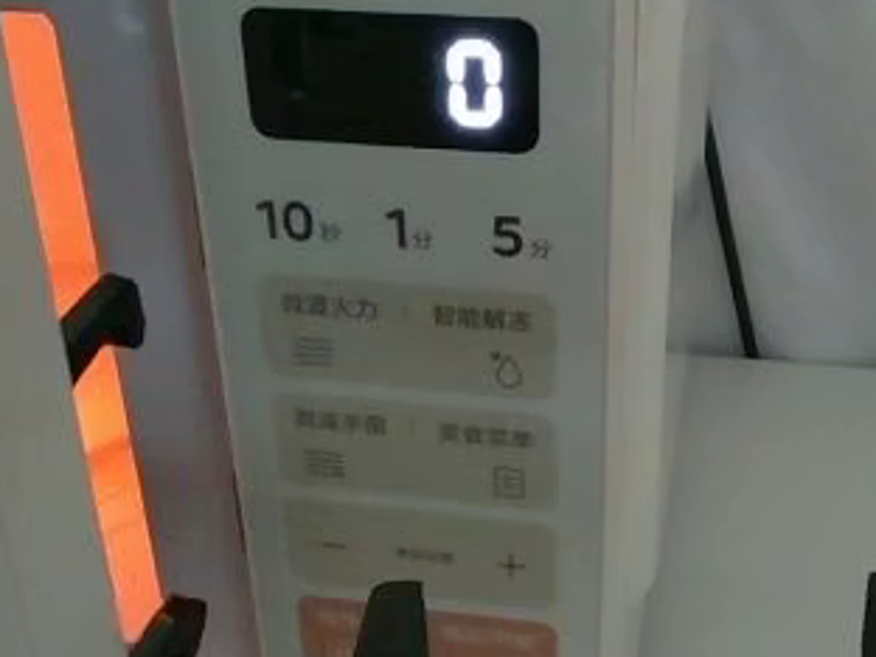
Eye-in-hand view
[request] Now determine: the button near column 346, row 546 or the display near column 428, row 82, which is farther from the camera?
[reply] The button
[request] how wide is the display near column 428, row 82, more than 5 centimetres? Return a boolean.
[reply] False
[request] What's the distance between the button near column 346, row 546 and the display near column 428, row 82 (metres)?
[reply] 0.104 metres
